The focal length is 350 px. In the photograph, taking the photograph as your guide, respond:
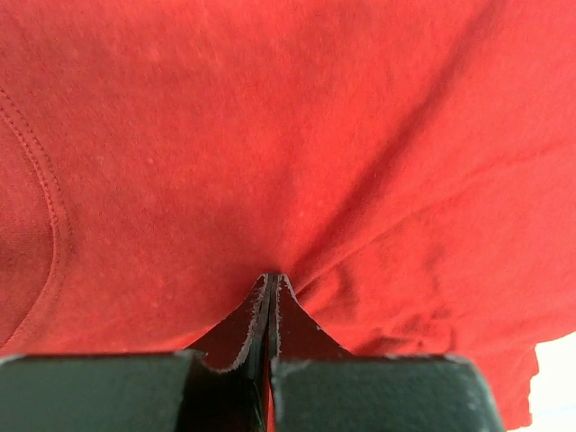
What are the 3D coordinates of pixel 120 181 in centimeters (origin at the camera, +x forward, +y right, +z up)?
(12.7, -6.3, 1.4)

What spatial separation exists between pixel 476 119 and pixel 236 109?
92mm

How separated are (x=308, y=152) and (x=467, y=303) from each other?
4.06 inches

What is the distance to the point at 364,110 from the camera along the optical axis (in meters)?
0.129

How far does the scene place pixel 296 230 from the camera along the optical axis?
14.0cm

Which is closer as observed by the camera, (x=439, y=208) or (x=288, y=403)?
(x=288, y=403)

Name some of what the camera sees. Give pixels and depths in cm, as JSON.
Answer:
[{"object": "red cloth", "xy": [297, 135], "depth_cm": 12.8}]

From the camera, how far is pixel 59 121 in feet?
0.382

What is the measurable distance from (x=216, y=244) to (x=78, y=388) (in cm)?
10.9

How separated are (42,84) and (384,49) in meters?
0.114

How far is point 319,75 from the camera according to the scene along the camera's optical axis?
12.2cm

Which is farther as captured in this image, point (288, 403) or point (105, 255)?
point (105, 255)

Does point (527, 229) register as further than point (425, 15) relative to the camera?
Yes

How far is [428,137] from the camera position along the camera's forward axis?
0.430 ft

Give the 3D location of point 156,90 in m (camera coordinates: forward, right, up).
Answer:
(0.118, -0.047, 0.044)

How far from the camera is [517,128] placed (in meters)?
0.139

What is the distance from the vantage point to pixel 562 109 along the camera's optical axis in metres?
0.138

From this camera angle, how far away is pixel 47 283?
134 mm
